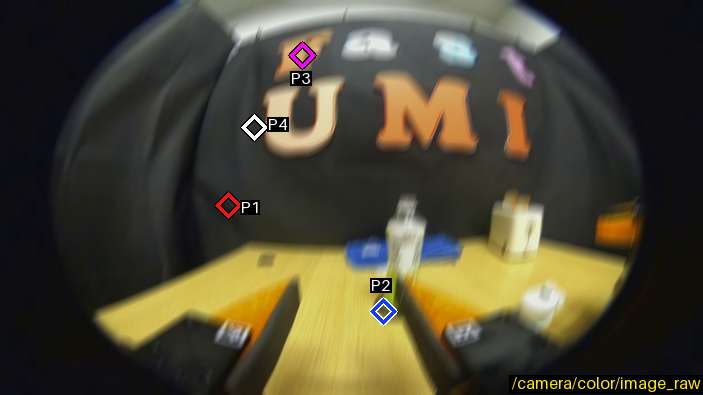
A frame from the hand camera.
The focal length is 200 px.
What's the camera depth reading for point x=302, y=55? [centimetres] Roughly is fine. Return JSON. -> {"answer_cm": 60}
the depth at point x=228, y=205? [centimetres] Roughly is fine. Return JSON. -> {"answer_cm": 65}
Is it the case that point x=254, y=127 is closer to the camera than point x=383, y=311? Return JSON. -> {"answer": false}
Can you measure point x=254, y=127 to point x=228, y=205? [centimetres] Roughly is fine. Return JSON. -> {"answer_cm": 34}
